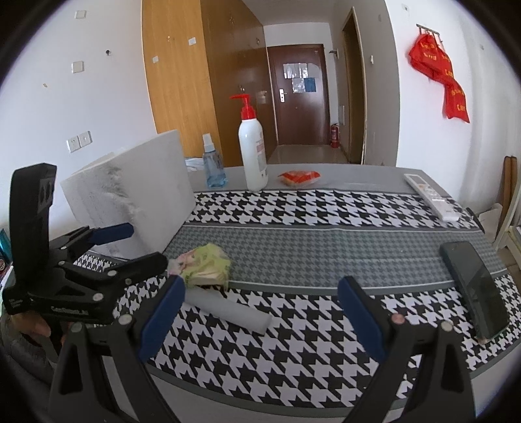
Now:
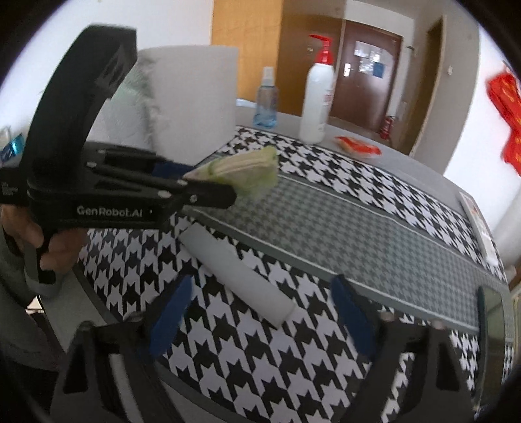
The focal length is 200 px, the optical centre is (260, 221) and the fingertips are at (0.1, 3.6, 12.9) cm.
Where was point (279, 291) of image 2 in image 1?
[258, 311]
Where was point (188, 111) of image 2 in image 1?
[155, 198]
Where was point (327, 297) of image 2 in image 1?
[295, 304]
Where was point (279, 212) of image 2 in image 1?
[244, 257]
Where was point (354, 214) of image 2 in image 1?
[304, 237]
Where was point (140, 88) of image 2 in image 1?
[115, 192]
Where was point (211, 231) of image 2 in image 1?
[200, 285]
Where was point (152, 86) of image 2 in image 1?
[124, 188]
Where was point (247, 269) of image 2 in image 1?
[232, 303]
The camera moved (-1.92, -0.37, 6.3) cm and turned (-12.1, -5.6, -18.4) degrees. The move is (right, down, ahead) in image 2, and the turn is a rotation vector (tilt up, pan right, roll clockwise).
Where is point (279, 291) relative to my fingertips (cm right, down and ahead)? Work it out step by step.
Same point in image 1: (258, 311)
Lens distortion: too large to triangulate
Estimated depth ≈ 12.9 cm
Right of the camera ≈ 1.3 cm
Down from the camera ≈ 4.8 cm
From the fingertips = (right, down, depth) - fingertips = (1.3, 4.8, 12.9) - (0.1, 3.6, 12.9) = (1.2, 1.2, 0.0) cm
Would closing now pinch that exact spot? maybe
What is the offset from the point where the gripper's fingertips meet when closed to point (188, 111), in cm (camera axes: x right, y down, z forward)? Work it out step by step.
Same point in image 1: (155, 198)
Lens distortion: too large to triangulate
Estimated depth ≈ 19.3 cm
Right of the camera ≈ -8.3 cm
Down from the camera ≈ -12.6 cm
From the fingertips = (right, down, depth) - fingertips = (-8.3, -12.6, 19.3) - (0.1, 3.6, 12.9) = (-8.4, -16.2, 6.4) cm
Would closing now pinch that exact spot? no
